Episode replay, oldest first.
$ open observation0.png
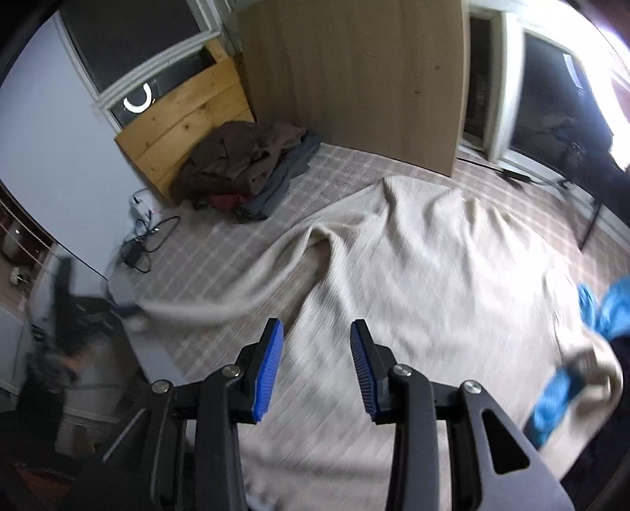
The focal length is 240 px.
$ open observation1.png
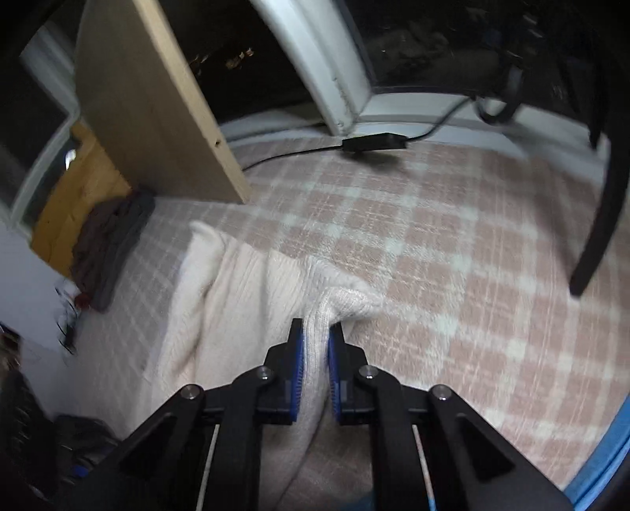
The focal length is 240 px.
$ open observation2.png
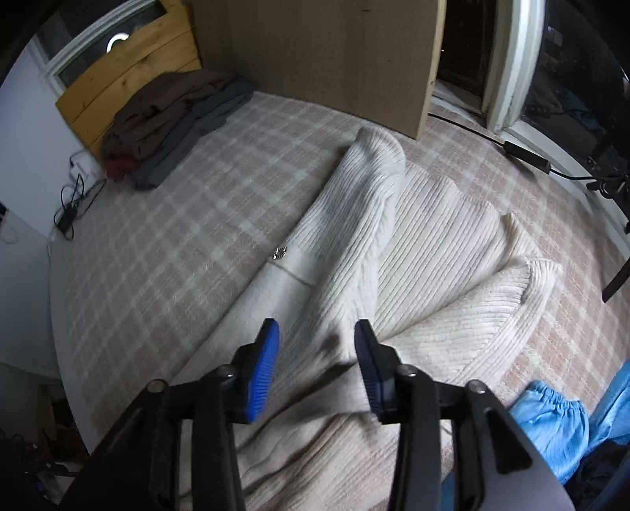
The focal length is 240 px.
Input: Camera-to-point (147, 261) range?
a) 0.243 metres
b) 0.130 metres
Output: a) 0.243 metres
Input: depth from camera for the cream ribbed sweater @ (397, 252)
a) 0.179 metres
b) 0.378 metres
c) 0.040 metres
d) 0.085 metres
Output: a) 0.179 metres
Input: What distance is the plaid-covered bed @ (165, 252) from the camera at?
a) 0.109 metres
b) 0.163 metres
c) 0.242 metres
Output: c) 0.242 metres
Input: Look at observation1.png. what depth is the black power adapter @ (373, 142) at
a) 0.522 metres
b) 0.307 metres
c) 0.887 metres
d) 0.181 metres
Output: d) 0.181 metres
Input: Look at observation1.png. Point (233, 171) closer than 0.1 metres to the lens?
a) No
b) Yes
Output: a) No
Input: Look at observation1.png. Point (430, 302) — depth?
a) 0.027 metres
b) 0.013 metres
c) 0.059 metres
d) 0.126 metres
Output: d) 0.126 metres
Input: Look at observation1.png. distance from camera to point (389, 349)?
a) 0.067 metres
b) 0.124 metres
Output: b) 0.124 metres
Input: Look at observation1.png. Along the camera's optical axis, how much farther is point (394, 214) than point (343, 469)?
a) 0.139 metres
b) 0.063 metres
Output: b) 0.063 metres
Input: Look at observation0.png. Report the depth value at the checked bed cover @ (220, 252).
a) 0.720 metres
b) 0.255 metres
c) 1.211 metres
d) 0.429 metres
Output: d) 0.429 metres
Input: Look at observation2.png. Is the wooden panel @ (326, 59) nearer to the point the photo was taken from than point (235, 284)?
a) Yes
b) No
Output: b) No
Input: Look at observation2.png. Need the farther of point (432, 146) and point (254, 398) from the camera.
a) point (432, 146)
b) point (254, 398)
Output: a) point (432, 146)
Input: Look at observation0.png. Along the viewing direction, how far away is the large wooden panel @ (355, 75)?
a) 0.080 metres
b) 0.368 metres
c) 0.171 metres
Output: b) 0.368 metres
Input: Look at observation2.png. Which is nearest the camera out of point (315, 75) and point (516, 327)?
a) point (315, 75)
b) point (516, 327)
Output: b) point (516, 327)
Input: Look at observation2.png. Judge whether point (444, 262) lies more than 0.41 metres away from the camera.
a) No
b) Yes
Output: a) No
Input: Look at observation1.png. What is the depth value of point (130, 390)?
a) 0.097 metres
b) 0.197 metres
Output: b) 0.197 metres
